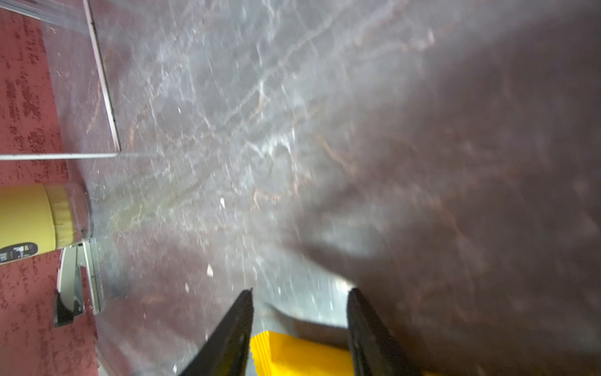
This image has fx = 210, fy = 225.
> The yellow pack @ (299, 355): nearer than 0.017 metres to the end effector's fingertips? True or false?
false
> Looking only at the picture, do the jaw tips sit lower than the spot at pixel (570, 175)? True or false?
true
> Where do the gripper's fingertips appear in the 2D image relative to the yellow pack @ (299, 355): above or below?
above
